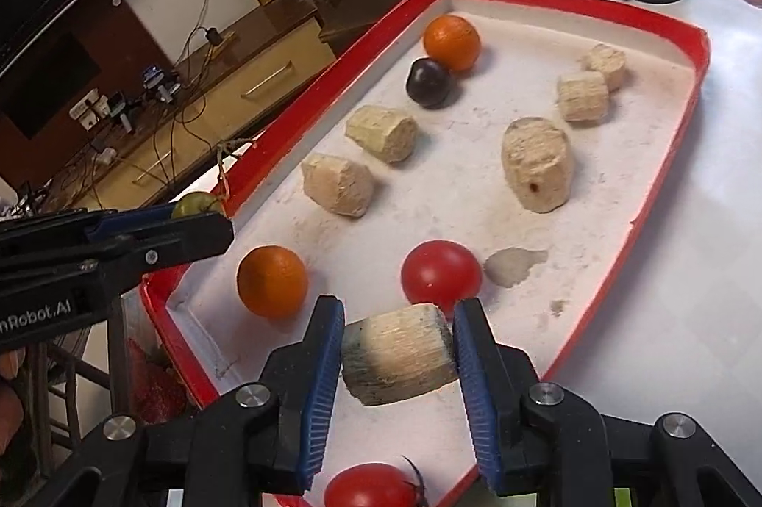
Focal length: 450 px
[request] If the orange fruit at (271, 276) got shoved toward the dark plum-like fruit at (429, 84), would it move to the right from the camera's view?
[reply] yes
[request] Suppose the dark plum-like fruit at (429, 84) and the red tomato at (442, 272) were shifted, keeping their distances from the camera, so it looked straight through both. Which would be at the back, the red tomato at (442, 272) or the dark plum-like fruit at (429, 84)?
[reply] the dark plum-like fruit
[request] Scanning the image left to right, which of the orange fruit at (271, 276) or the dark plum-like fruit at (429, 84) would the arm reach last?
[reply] the dark plum-like fruit
